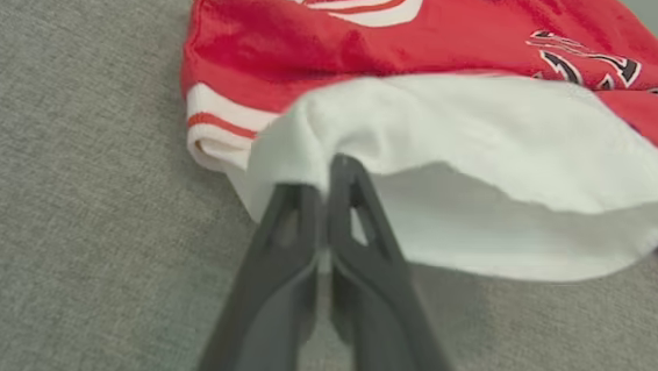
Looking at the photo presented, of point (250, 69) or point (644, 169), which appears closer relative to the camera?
point (644, 169)

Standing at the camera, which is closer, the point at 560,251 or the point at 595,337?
the point at 560,251

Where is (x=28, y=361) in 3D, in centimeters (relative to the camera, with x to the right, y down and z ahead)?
(-7.1, 4.1, 13.3)

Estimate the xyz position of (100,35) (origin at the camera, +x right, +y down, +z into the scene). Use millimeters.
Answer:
(-76, -50, 184)

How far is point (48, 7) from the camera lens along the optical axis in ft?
0.590

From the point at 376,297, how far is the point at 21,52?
147mm

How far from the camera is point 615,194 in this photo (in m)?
0.138

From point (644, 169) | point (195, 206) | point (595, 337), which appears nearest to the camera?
point (644, 169)

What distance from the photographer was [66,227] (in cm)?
15.0

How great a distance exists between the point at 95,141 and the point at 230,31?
0.053 m

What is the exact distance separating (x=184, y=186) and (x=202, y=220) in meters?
0.012

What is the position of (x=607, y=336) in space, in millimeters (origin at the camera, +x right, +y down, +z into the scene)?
(102, 55, 215)

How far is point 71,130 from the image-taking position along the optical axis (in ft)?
0.532

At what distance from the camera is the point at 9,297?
0.137 meters

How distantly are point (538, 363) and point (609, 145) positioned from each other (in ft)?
0.284

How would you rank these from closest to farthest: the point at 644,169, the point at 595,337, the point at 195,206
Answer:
the point at 644,169
the point at 195,206
the point at 595,337

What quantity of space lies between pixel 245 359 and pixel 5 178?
11.5 centimetres

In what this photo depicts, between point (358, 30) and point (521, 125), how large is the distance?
83mm

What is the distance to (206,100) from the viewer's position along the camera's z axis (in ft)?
0.551

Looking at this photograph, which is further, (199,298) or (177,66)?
(177,66)

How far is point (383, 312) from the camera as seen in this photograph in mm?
74

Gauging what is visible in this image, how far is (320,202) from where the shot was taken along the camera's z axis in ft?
0.298

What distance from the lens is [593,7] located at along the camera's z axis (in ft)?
1.119
